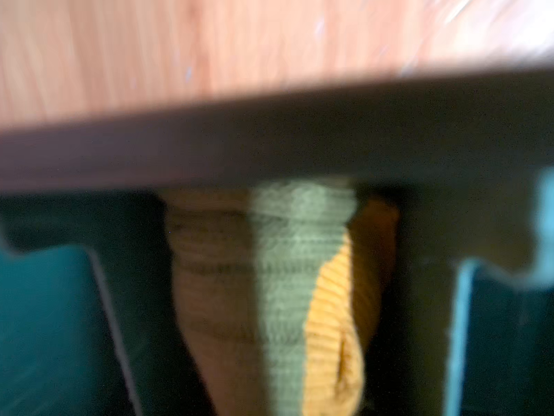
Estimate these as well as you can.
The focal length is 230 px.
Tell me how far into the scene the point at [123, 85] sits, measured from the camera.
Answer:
About 0.113 m from the camera.
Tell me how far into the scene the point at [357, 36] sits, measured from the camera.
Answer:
About 0.082 m from the camera.
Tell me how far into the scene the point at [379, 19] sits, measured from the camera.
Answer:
About 0.079 m from the camera.
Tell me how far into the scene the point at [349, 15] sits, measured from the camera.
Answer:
About 0.081 m from the camera.
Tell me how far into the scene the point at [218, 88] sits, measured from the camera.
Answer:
About 0.101 m from the camera.
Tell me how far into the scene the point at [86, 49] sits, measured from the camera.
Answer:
About 0.113 m from the camera.
